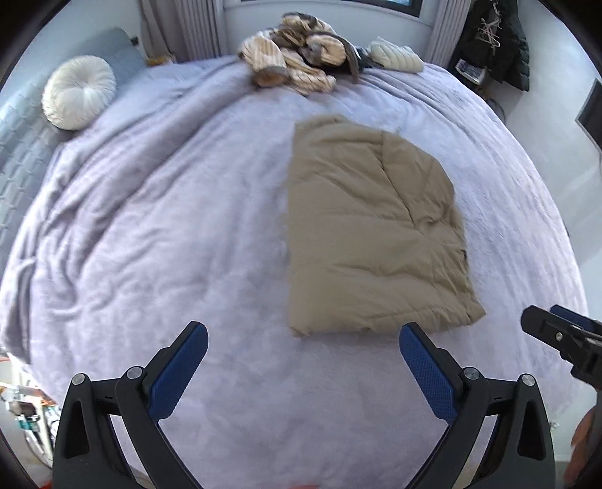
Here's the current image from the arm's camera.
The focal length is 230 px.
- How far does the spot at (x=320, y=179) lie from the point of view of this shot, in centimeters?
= 29.8
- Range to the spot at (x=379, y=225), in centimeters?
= 27.2
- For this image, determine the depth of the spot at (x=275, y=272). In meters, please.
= 0.357
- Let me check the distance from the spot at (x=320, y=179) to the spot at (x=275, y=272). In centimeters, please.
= 15.3
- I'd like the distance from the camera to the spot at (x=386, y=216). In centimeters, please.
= 27.7
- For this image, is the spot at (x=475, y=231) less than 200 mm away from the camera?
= no
